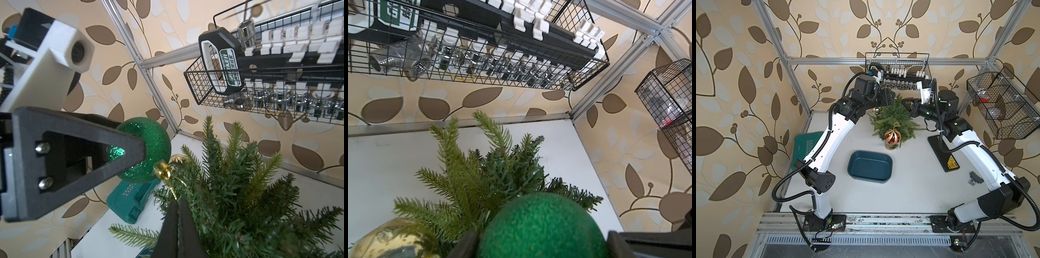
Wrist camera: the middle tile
### Report fingertip-to-green bauble seen at x=542, y=248 range. No need to be exact. Write numbers in words.
One inch.

